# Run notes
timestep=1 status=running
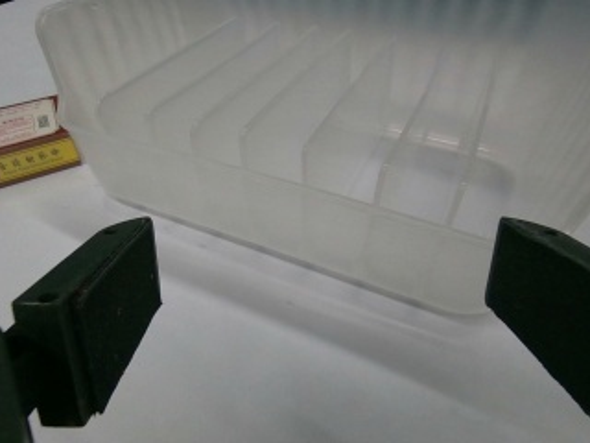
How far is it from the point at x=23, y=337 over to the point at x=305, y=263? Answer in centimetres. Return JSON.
{"result_cm": 14.0}
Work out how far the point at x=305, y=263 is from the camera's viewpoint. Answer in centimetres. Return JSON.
{"result_cm": 19.3}
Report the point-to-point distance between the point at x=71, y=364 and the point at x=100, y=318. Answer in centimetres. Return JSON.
{"result_cm": 0.9}
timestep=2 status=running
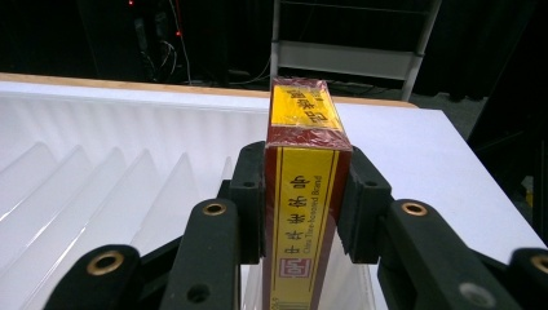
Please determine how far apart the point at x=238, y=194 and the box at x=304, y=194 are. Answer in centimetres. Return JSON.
{"result_cm": 1.9}
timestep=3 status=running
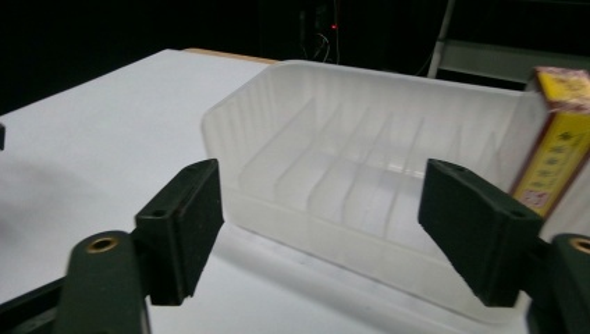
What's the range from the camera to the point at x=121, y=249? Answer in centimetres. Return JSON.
{"result_cm": 6.0}
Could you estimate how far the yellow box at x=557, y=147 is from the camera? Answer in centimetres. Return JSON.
{"result_cm": 14.2}
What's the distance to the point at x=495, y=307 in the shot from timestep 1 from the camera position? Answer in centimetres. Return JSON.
{"result_cm": 9.6}
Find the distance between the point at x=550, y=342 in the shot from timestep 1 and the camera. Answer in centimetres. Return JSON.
{"result_cm": 7.9}
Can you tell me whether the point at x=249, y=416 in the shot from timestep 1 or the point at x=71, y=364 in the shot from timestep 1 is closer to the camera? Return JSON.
{"result": "point at x=71, y=364 in the shot from timestep 1"}
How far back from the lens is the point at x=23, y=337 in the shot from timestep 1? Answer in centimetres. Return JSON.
{"result_cm": 6.1}
